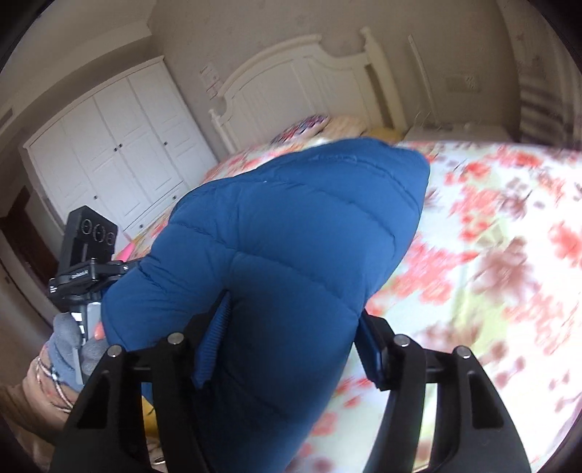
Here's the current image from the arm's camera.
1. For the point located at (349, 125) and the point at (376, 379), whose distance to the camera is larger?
point located at (349, 125)
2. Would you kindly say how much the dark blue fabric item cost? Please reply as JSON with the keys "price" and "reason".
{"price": null, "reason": "The photo doesn't show what the item cost, so I can't tell."}
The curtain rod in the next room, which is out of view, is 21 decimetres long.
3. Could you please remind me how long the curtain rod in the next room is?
The curtain rod in the next room is 21 decimetres long.
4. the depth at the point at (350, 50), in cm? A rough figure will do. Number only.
77
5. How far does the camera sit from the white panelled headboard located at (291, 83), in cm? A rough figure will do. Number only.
107
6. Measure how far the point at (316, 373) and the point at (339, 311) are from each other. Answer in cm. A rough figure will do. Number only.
3
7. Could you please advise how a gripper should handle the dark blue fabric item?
Grip a fold of the fabric firmly but gently, and lift it slowly so that it doesn't snag or slip.
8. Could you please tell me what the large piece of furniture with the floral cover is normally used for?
Sleeping or resting
